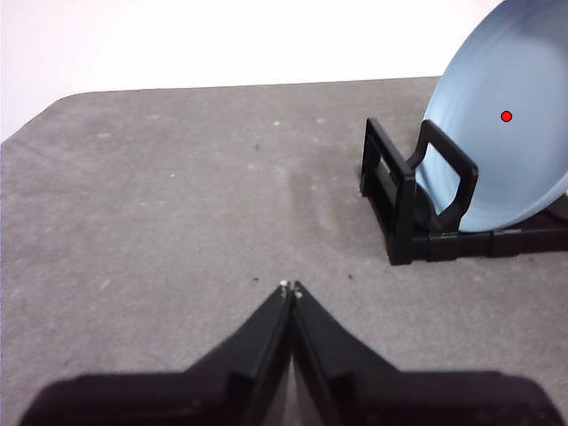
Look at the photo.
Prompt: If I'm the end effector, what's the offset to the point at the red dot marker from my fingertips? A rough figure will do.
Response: 18 cm to the right, 3 cm up and 24 cm forward, gripper frame.

